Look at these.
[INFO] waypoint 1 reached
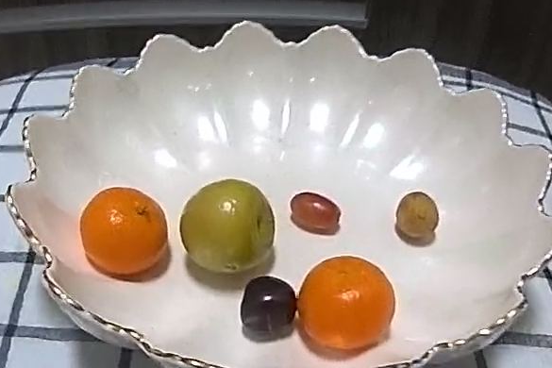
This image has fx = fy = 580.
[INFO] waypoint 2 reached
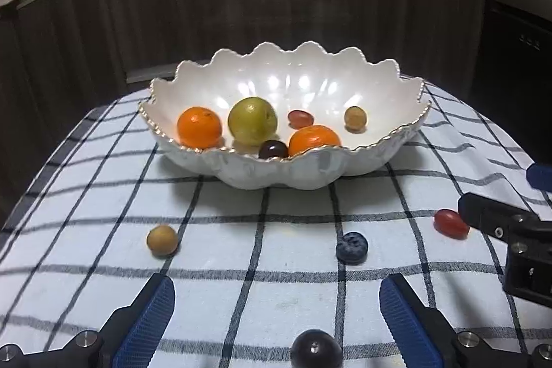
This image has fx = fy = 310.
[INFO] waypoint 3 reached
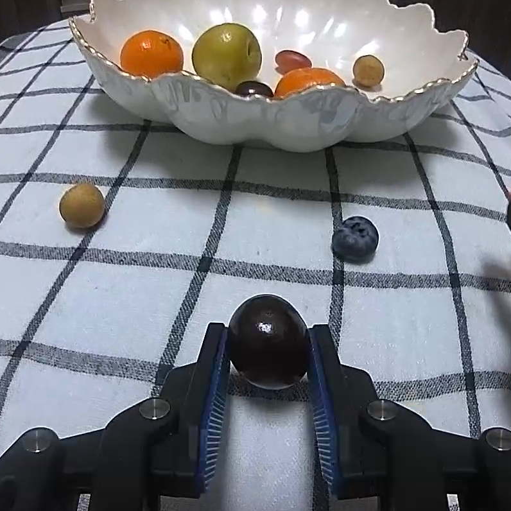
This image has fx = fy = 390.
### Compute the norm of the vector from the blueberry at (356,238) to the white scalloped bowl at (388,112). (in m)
0.066 meters

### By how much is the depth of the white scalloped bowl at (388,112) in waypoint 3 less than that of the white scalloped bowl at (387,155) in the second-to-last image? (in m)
0.042 meters

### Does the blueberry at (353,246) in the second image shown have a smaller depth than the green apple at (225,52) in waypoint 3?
yes

